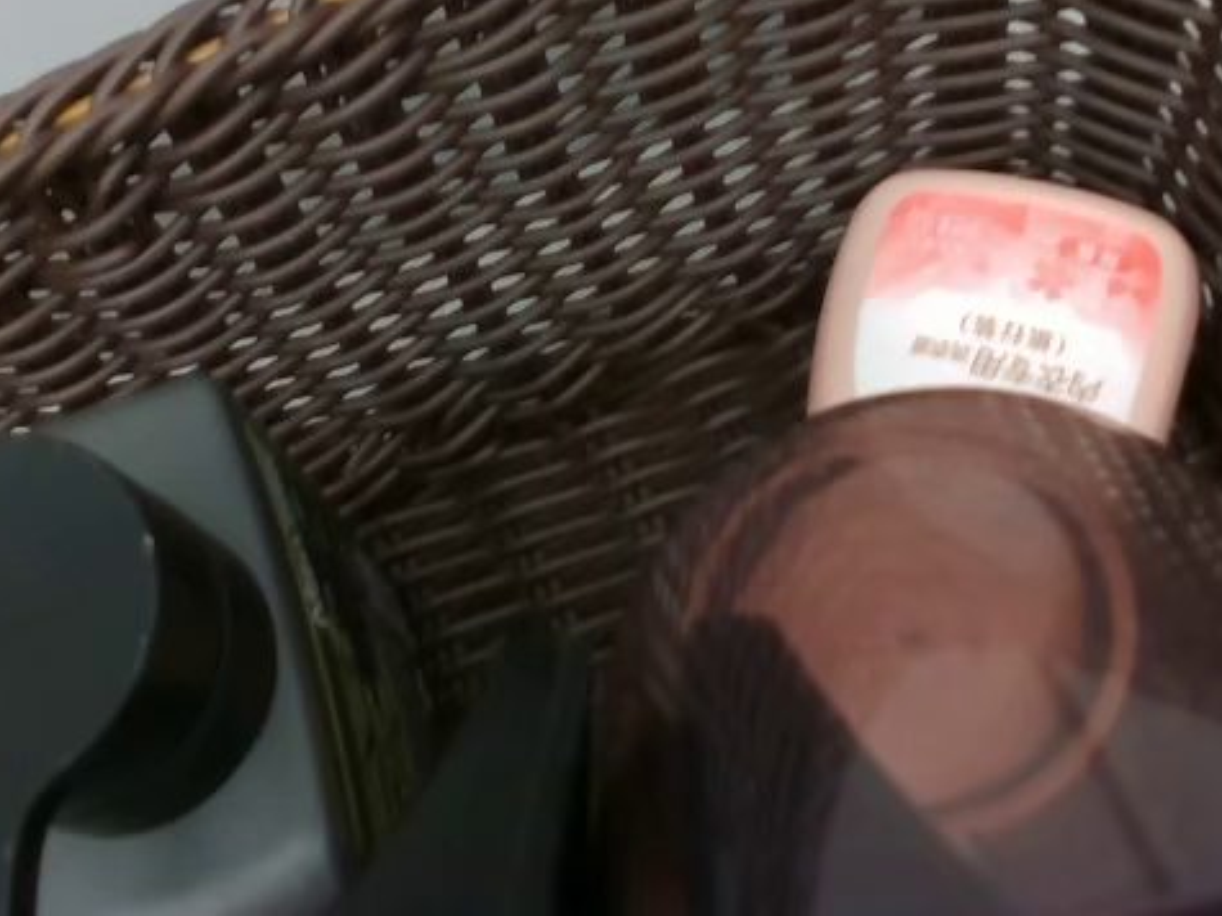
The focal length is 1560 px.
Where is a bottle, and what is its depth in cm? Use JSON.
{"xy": [1053, 292], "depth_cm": 21.7}
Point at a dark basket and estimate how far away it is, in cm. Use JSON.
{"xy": [487, 183], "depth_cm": 24.1}
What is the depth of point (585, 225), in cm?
25.2
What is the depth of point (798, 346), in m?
0.272
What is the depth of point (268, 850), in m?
0.171
